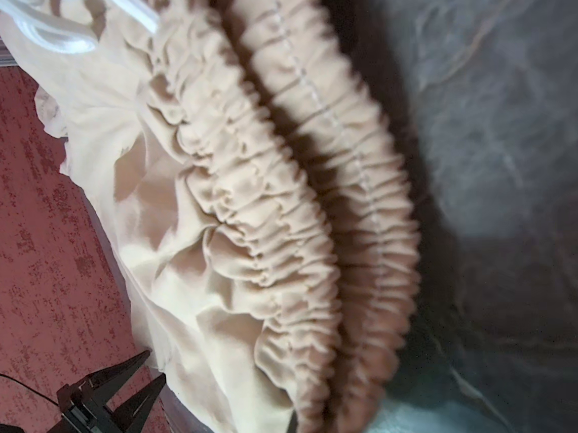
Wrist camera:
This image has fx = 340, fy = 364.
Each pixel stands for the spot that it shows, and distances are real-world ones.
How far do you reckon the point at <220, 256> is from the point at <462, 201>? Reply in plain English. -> ~2.7 in
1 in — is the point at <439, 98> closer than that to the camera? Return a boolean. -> False
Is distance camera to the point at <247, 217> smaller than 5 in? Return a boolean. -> True
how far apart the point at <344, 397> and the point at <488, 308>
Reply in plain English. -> Somewhere around 1.4 in.
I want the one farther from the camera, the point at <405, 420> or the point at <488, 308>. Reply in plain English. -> It would be the point at <405, 420>.
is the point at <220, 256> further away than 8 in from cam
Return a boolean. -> False
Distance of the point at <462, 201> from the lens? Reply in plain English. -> 2.4 in or so.
